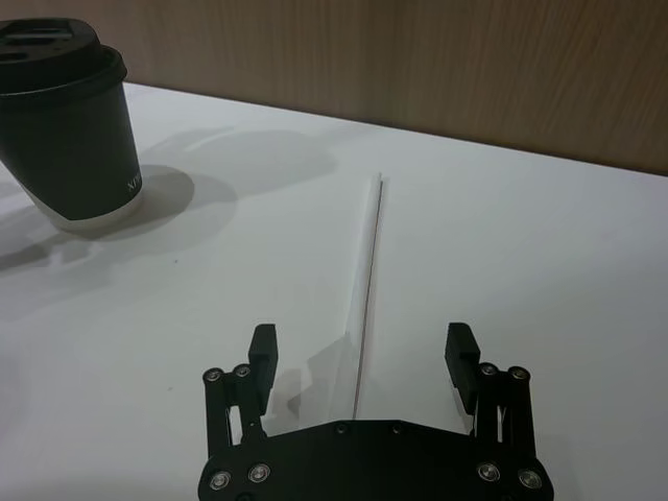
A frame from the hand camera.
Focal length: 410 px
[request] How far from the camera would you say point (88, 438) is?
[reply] 16.9 centimeters
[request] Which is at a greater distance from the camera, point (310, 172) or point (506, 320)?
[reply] point (310, 172)
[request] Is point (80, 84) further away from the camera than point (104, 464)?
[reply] yes
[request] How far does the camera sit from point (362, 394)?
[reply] 18.2 centimeters
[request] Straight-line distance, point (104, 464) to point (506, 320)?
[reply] 19.2 centimeters
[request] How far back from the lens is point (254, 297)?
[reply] 21.9 centimeters
